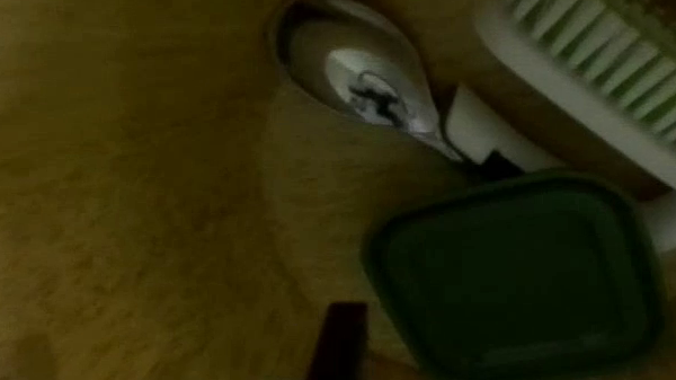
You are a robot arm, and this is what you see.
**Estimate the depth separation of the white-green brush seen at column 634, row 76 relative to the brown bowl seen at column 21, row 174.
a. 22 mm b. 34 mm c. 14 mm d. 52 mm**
b

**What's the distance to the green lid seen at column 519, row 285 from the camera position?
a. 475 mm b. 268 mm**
b

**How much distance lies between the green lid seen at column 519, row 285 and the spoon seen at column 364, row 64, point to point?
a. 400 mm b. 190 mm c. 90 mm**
c

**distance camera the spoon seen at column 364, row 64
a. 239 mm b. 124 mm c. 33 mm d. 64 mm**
a

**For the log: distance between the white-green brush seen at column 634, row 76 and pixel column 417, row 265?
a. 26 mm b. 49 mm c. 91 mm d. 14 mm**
c

